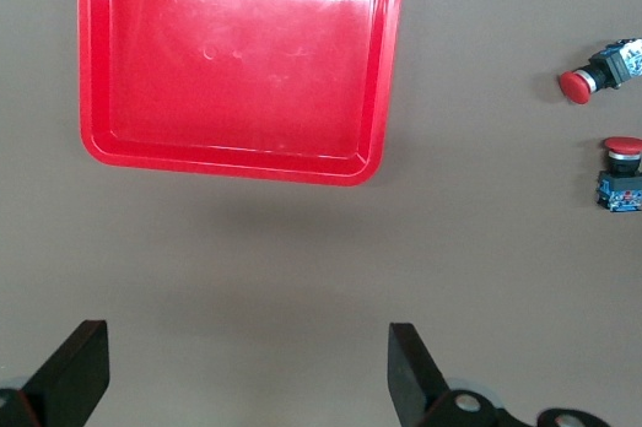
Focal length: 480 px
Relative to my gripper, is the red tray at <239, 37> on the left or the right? Left.
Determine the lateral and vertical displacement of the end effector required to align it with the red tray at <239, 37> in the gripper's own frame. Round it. You'd move 1in left and 6in up.
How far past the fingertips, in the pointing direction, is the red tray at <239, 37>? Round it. Around 14in forward.
